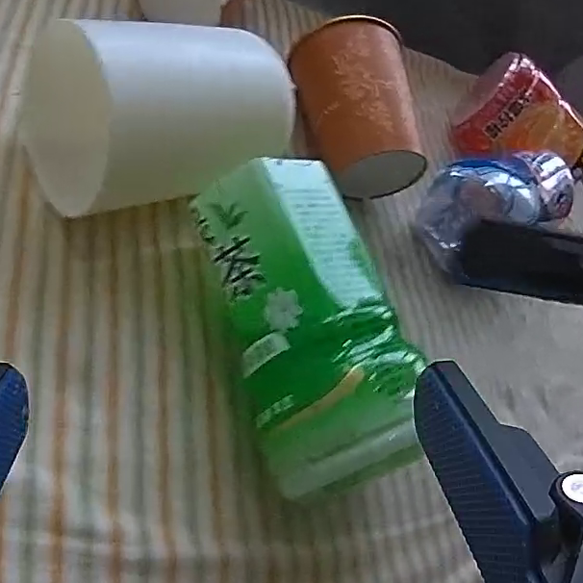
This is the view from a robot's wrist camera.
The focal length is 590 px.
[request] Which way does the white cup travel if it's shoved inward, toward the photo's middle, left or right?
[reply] Right.
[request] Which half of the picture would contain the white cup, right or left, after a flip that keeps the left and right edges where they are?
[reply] Left.
